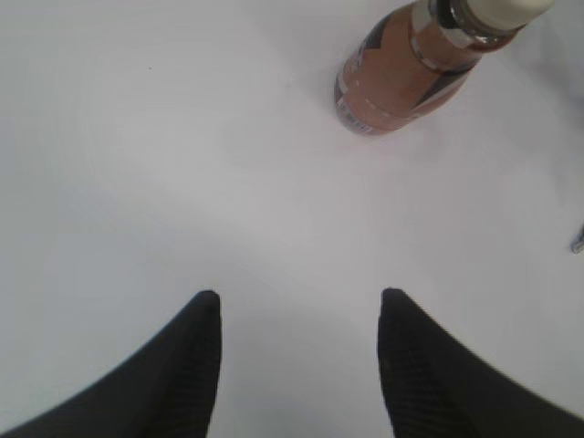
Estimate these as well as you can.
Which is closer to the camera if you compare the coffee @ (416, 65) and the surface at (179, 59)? the coffee @ (416, 65)
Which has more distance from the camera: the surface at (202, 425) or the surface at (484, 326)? the surface at (484, 326)
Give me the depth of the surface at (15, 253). roughly 0.265 m
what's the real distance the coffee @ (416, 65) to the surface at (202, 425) roughly 0.175 m
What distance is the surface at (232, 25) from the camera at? roughly 0.296 m
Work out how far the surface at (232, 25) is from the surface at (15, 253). roughly 0.193 m
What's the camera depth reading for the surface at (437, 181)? roughly 0.318 m
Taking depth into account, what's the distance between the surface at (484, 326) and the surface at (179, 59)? roughly 0.275 m
